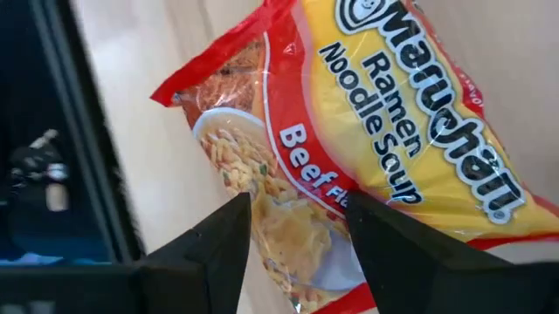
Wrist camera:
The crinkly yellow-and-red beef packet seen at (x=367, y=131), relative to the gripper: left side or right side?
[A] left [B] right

[B]

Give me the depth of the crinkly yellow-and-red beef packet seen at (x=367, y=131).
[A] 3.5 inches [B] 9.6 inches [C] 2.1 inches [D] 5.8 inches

[A]

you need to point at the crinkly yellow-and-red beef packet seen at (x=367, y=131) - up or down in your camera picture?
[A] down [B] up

[B]

